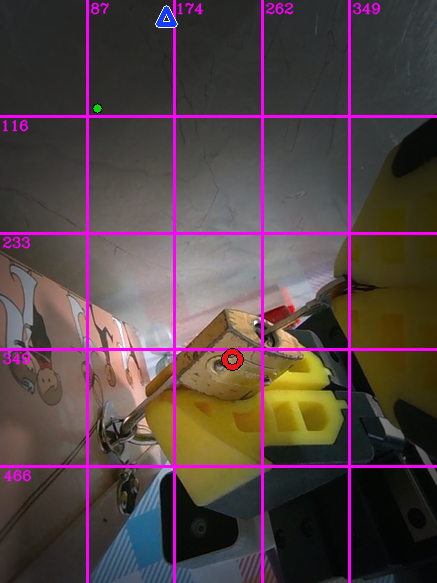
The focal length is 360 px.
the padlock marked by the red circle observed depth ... 102 mm.
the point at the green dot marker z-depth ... 85 mm.
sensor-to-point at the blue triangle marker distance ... 71 mm.
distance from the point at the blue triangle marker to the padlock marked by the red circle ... 81 mm.
